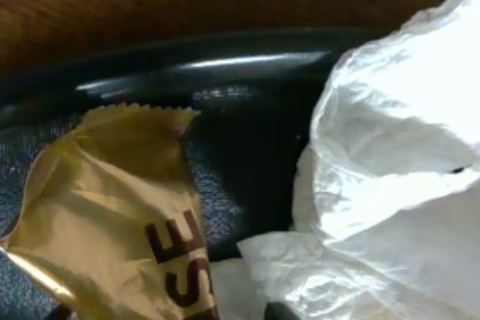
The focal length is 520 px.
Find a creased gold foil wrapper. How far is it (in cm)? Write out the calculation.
Pixel: (129, 276)
Opposite edges: (38, 284), (208, 264)
Size in pixels = √((208 − 38)² + (284 − 264)²) = 171 px
True size ≈ 2.7 cm
Depth = focal length × true size / size in pixels = 520 × 2.7 / 171 = 8.2 cm
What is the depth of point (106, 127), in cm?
8.5
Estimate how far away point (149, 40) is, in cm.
10.5
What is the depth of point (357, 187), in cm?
8.5
